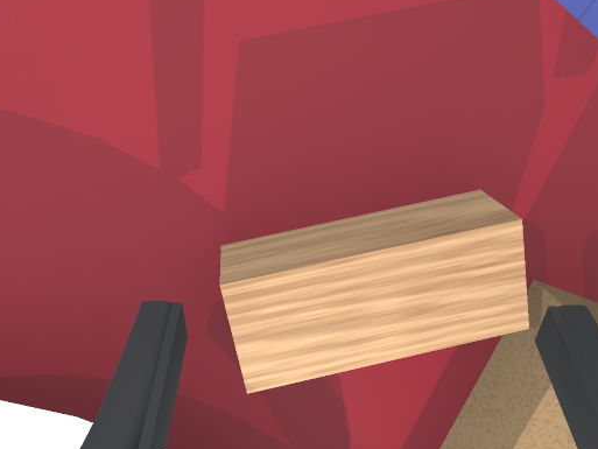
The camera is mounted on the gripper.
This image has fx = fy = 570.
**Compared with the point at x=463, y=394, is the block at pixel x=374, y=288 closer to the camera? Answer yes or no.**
yes

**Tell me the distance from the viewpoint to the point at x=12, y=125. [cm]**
12.6 cm

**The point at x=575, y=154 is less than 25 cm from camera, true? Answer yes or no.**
yes

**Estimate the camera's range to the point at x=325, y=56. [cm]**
12.8 cm

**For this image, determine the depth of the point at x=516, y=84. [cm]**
13.6 cm

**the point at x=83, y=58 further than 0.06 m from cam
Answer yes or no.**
yes

